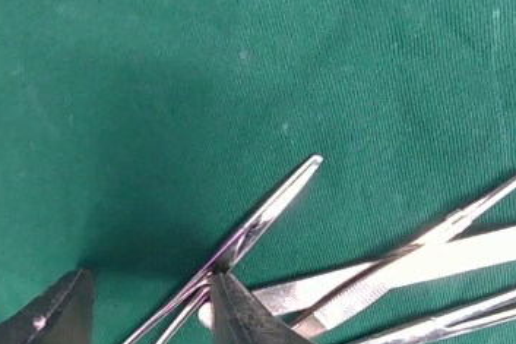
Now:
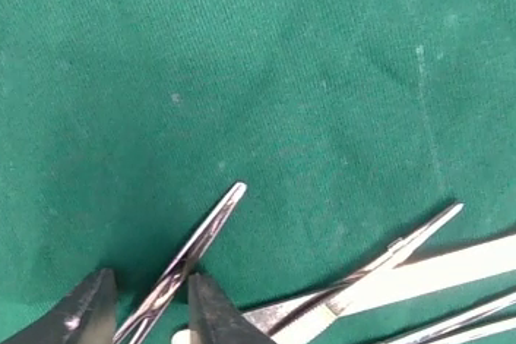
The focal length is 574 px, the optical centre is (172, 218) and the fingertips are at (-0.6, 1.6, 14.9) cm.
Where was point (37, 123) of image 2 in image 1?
[100, 76]
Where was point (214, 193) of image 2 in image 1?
[276, 156]
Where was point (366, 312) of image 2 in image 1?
[418, 284]
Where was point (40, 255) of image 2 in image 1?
[93, 214]
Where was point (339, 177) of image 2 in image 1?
[403, 144]
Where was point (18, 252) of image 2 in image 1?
[70, 210]
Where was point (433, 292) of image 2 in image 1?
[485, 267]
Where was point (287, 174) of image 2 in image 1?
[350, 139]
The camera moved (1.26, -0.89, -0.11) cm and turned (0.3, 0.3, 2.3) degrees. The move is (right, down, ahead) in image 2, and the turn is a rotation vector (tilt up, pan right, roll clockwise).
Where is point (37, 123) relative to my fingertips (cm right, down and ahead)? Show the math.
In image 1: (100, 76)
Lens distortion: small
Without the rotation = (100, 76) rotated by (-0.3, -0.3, -2.3) degrees = (91, 82)
Disparity in x = 91 - 37 = 54 px
Pixels from centre = 91 - 172 = -81 px
Depth = (focal length × move right - pixels from centre × move ahead) / disparity = (574 × 1.26 - (-81) × (-0.11)) / 54 = (723.24 - 8.91) / 54 = 714.33 / 54 = 13.2 cm
Right of the camera = (x - centre x) × depth / focal length = (37 - 172) × 13.2 / 574 = -3.1 cm
Down from the camera = (y - centre y) × depth / focal length = (123 - 218) × 13.2 / 574 = -2.2 cm
Offset = (right, down, depth) - fingertips = (-3.1, -2.2, 13.2) - (-0.6, 1.6, 14.9) = (-2.5, -3.8, -1.7) cm
Between the fingers? no
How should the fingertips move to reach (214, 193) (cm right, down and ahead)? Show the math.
In image 1: (276, 156)
Lens distortion: small
Without the rotation = (276, 156) rotated by (-0.3, -0.3, -2.3) degrees = (270, 155)
Disparity in x = 270 - 214 = 56 px
Pixels from centre = 270 - 172 = 98 px
Depth = (focal length × move right - pixels from centre × move ahead) / disparity = (574 × 1.26 - 98 × (-0.11)) / 56 = (723.24 - (-10.78)) / 56 = 734.02 / 56 = 13.1 cm
Right of the camera = (x - centre x) × depth / focal length = (214 - 172) × 13.1 / 574 = 1.0 cm
Down from the camera = (y - centre y) × depth / focal length = (193 - 218) × 13.1 / 574 = -0.6 cm
Offset = (right, down, depth) - fingertips = (1.0, -0.6, 13.1) - (-0.6, 1.6, 14.9) = (1.6, -2.2, -1.8) cm
Between the fingers? no
